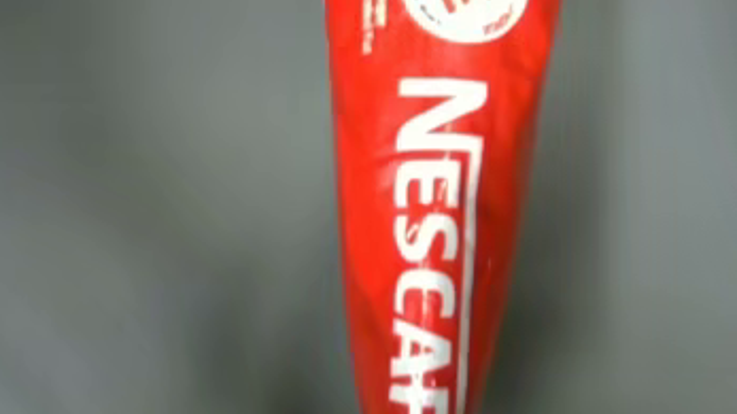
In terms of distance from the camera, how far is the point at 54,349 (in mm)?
114

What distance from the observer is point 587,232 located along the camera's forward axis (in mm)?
105

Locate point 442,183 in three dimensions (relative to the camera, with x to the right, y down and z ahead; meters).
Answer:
(0.008, -0.002, 0.075)

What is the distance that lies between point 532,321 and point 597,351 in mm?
12

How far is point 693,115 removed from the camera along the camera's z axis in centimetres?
10.2

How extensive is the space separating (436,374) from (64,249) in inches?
2.60

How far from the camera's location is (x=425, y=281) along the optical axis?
0.076 metres

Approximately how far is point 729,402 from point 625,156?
46 millimetres

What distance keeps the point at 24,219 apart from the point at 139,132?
23 mm

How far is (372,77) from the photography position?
0.076 metres

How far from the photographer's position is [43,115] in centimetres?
10.7

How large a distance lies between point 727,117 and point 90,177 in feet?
0.319

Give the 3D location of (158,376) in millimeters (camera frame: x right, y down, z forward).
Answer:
(-34, 28, 114)

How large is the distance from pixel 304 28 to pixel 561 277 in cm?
5.4

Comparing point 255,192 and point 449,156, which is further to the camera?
point 255,192

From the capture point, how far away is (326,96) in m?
0.105

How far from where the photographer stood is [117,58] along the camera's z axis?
0.105 metres

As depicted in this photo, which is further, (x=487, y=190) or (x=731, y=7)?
(x=731, y=7)

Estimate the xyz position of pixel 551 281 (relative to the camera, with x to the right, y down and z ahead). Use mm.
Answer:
(29, 12, 107)

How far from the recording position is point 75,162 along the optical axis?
0.108 meters
